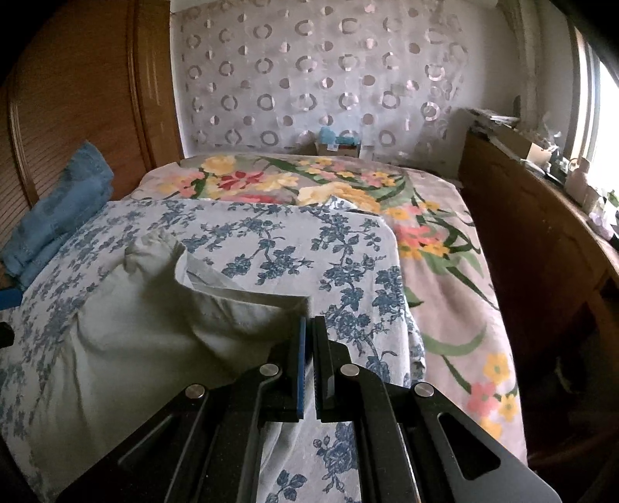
the spot at 120,247 depth from viewpoint (millimeters)	278
depth at the spot at 324,134 (millimeters)	1599
depth at the spot at 500,250 (millimeters)	1059
the spot at 471,373 depth estimate (millimeters)	375
depth order the spot at 340,188 vs the spot at 344,69 - farther	spot at 344,69
sensor-to-spot at 300,84 distance (millimeters)	1396
